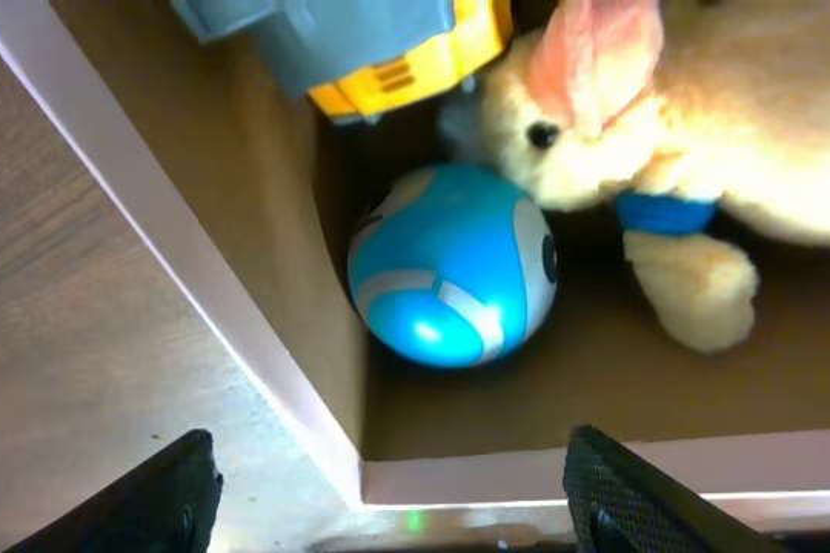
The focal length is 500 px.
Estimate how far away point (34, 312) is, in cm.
27.1
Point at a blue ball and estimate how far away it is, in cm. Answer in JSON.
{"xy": [452, 266], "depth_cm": 12.1}
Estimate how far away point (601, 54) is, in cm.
9.8
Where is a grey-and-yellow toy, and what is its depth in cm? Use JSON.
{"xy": [351, 48], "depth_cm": 8.9}
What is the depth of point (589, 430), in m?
0.090
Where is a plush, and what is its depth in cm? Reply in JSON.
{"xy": [687, 123], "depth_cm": 11.0}
